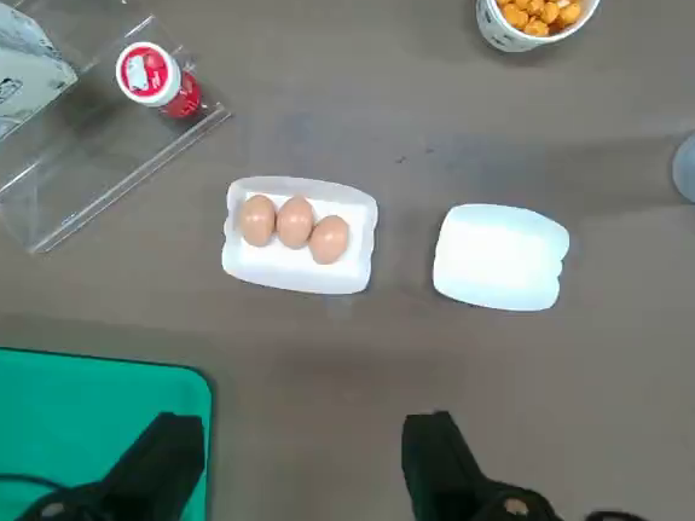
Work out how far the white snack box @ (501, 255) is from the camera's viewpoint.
55.8 cm
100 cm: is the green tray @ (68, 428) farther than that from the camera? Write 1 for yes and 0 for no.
0
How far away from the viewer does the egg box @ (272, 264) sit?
55.2 cm
